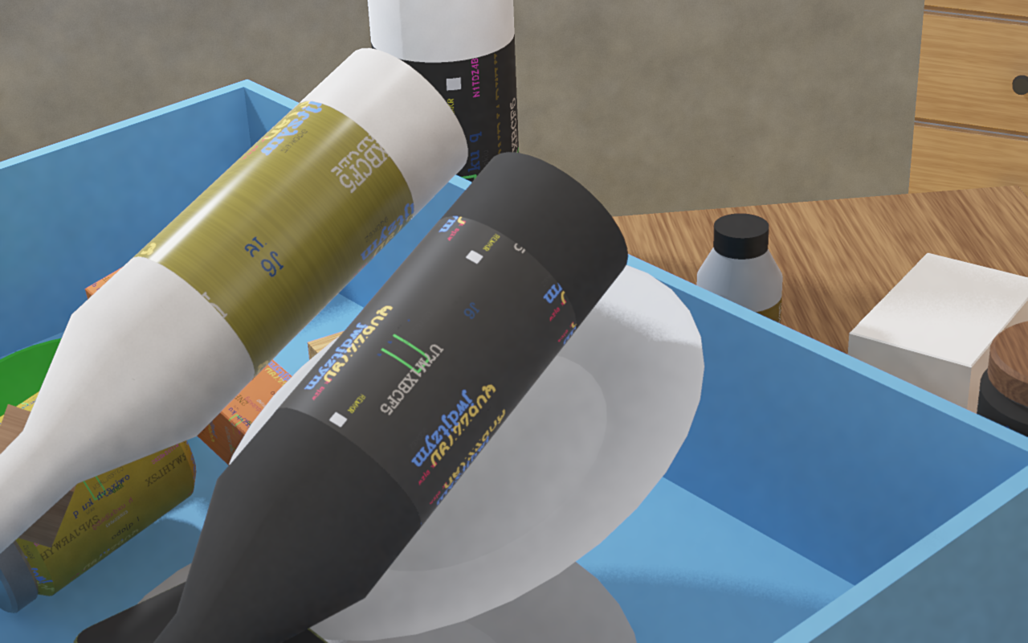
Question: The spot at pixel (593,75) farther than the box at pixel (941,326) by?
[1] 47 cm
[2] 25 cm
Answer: [1] 47 cm

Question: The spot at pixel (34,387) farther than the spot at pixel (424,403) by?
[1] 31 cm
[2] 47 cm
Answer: [1] 31 cm

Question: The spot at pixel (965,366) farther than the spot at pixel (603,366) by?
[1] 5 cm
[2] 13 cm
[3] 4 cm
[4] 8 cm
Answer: [2] 13 cm

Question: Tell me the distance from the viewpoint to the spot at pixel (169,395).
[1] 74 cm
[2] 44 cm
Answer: [1] 74 cm

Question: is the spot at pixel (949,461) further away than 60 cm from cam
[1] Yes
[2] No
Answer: [1] Yes

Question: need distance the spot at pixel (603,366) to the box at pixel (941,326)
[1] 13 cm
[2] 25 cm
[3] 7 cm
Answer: [2] 25 cm

